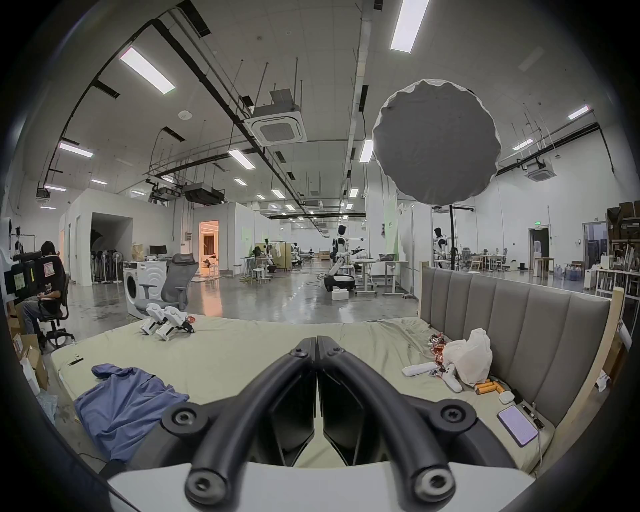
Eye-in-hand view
Please determine whether the point at (220, 189) is closer to the camera than the point at (235, 281). Yes or no? No.
The point at (239, 176) is how far from the camera? 7.31 m.
Tell me how far into the scene the point at (164, 202) sits, measured from the camera. 6.03 m.
Kindly provide the distance between the point at (380, 99) and the point at (235, 281). 7.12 m.
distance camera the point at (380, 99) 3.85 m.
Roughly how far is the point at (398, 306) from the point at (239, 176) in the actual scene? 7.83 m.
